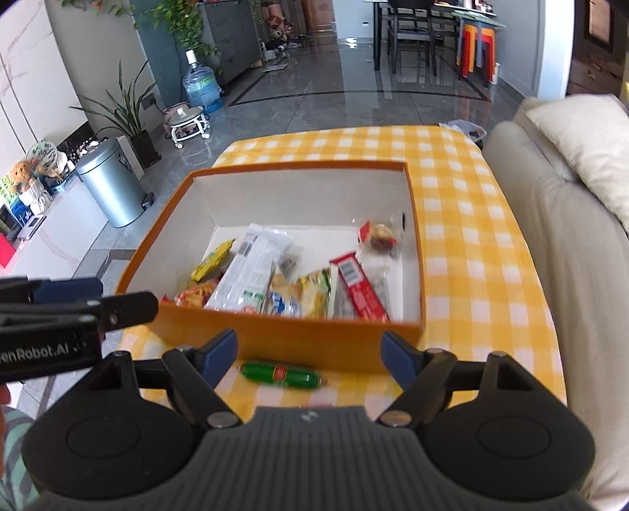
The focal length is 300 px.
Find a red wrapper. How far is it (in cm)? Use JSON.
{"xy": [365, 302], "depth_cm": 29.8}
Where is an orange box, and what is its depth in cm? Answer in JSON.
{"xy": [317, 201], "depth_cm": 38.4}
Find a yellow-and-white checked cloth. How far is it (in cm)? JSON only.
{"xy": [486, 302], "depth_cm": 30.8}
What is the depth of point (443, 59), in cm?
252.4
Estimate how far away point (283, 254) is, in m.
0.346
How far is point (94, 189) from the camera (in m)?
1.047
